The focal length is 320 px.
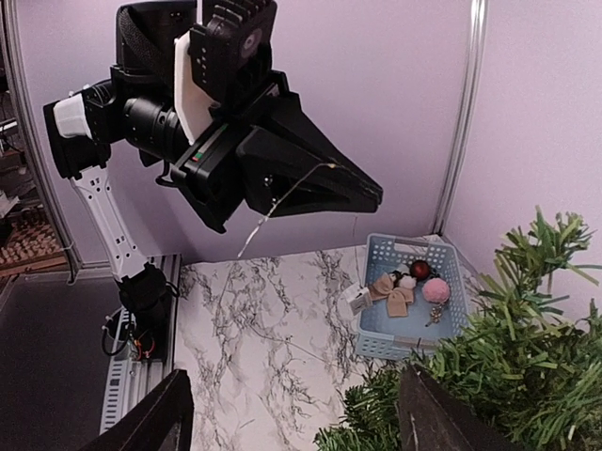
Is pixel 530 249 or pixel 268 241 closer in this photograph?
pixel 530 249

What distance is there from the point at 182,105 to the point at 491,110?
745mm

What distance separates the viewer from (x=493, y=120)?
25.22 inches

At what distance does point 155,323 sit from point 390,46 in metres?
0.764

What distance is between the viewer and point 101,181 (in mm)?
452

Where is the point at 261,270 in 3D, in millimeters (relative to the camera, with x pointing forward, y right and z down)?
(751, -75, 110)

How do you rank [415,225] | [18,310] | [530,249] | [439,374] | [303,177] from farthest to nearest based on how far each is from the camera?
[415,225]
[18,310]
[303,177]
[439,374]
[530,249]

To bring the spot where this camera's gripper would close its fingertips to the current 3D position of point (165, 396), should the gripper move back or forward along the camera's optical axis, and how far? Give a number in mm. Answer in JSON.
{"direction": "back", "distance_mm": 20}

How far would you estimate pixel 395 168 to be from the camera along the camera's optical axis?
31.02 inches

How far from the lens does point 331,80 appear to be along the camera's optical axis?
2.095ft

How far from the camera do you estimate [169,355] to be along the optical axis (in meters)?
0.539

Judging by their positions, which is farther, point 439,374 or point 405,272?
point 405,272

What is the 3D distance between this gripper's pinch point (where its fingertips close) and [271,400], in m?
0.452

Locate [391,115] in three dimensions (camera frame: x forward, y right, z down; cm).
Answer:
(71.0, 23.1, -25.3)

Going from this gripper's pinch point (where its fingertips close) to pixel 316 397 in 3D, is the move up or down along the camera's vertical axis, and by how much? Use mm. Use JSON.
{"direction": "down", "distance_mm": 237}

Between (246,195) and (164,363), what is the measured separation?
18.54 inches

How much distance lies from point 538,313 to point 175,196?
71.7 centimetres

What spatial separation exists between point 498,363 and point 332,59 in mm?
646

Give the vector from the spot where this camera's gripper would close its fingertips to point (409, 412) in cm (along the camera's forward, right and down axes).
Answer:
(-1.0, 3.5, 0.7)

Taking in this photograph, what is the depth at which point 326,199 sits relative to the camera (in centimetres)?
18.7

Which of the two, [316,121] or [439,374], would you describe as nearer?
[439,374]

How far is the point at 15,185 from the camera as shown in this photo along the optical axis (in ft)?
3.275

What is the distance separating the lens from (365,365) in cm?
53.2

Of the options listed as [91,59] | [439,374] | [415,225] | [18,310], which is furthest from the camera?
[415,225]

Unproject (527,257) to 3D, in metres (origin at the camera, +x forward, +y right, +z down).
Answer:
(0.106, 0.093, 0.014)

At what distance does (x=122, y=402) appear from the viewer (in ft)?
1.456

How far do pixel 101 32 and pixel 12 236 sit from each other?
756 mm
